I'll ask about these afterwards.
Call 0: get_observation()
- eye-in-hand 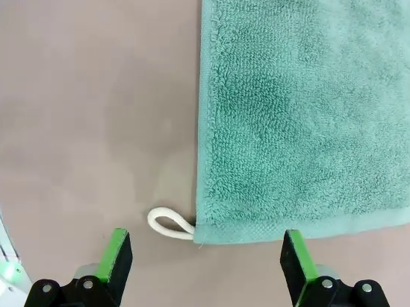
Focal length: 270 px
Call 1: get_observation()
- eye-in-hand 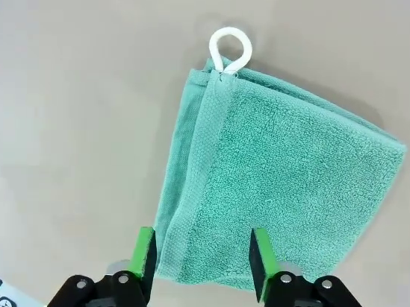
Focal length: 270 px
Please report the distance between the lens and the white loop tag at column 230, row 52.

18.3 cm

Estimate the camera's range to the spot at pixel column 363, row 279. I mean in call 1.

24.9 cm

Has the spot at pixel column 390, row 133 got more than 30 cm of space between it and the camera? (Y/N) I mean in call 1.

N

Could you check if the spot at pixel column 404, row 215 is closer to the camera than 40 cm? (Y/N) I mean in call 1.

Y

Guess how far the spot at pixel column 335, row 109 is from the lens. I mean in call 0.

15.0 cm

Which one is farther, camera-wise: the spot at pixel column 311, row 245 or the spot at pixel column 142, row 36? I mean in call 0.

The spot at pixel column 311, row 245

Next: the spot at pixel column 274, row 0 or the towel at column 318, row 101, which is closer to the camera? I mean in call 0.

The spot at pixel column 274, row 0

